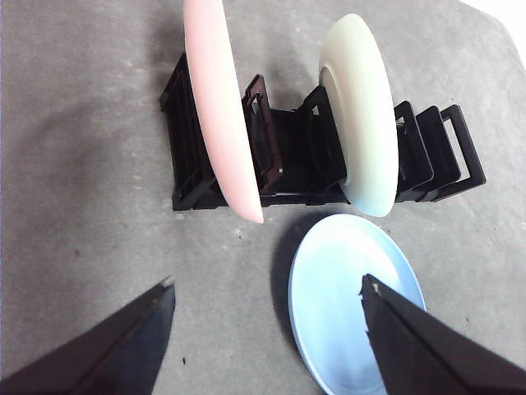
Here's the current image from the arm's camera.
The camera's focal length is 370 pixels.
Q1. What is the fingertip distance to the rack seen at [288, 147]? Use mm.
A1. 324 mm

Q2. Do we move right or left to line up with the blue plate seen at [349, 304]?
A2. right

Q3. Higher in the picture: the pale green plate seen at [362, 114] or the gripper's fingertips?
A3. the pale green plate seen at [362, 114]

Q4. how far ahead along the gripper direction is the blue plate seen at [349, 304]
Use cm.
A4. 24.0 cm

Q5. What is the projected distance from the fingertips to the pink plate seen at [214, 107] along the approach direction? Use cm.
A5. 12.3 cm

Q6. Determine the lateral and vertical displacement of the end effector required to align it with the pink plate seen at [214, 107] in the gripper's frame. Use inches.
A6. left 1.3 in and up 1.7 in

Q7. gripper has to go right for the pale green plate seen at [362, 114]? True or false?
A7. true

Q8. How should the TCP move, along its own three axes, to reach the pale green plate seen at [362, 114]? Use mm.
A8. right 74 mm, up 28 mm and forward 202 mm

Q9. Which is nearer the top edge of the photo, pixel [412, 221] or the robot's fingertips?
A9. pixel [412, 221]

